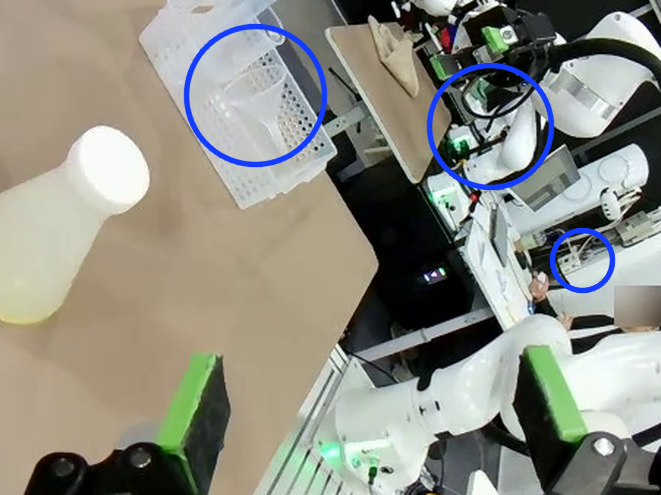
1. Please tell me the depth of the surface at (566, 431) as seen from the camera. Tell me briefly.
Roughly 11.0cm from the viewpoint.
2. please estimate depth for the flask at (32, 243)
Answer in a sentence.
That's 31.1cm.
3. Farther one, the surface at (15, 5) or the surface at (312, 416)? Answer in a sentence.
That would be the surface at (312, 416).
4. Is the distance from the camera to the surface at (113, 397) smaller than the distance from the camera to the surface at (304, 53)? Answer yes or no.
yes
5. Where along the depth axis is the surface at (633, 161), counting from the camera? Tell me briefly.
Somewhere near 395.1cm.
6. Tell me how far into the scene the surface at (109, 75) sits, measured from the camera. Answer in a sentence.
The surface at (109, 75) sits about 56.0cm away.
